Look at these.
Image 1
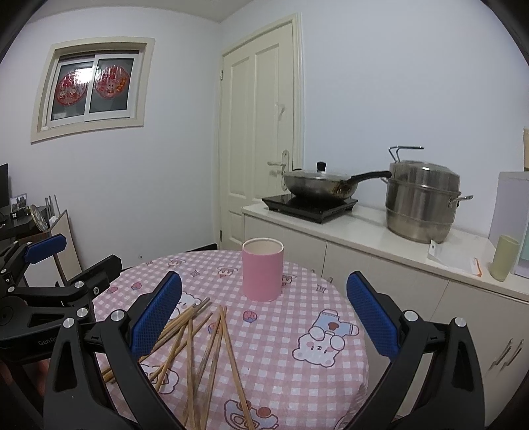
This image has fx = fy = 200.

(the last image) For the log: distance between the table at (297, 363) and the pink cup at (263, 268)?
181 millimetres

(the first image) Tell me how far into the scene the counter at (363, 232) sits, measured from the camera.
593 millimetres

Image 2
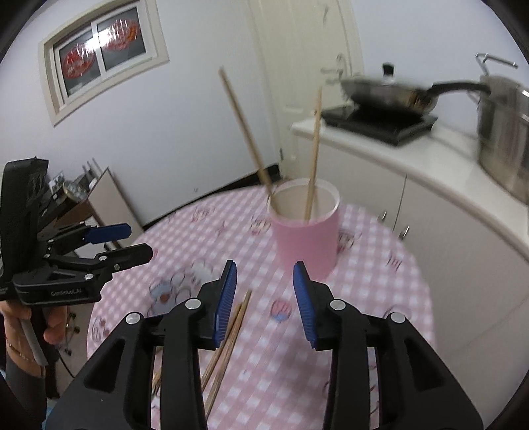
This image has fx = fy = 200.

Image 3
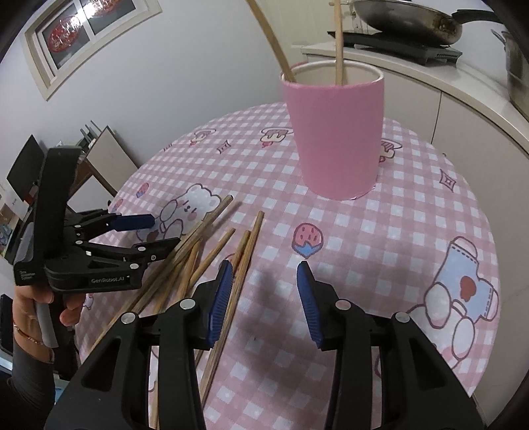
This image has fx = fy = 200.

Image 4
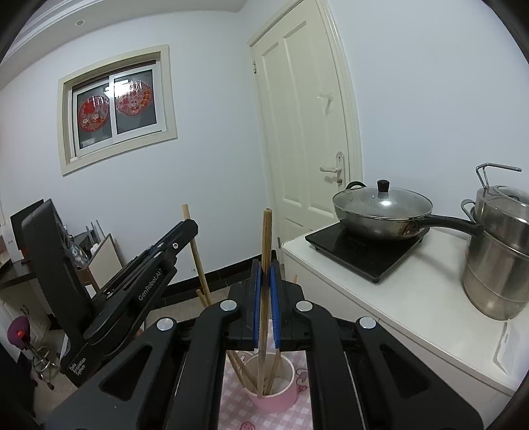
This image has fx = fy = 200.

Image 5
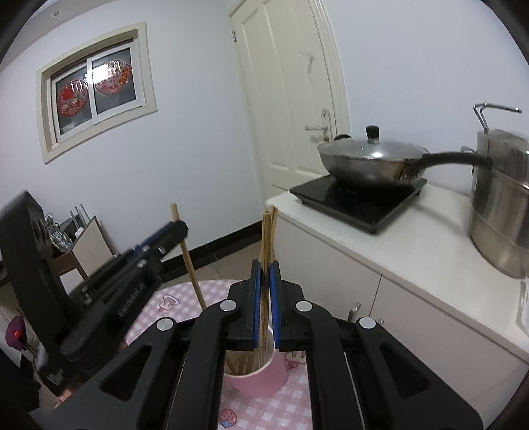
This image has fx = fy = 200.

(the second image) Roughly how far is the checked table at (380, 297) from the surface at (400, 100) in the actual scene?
450 millimetres

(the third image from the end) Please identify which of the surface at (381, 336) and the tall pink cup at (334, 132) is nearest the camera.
the surface at (381, 336)

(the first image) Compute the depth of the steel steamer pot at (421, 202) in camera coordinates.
462 millimetres

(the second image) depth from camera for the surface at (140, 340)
55 millimetres

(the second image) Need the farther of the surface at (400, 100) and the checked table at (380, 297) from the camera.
the surface at (400, 100)

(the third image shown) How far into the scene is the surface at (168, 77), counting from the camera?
1080 millimetres

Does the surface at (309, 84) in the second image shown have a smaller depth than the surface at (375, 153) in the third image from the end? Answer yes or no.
no

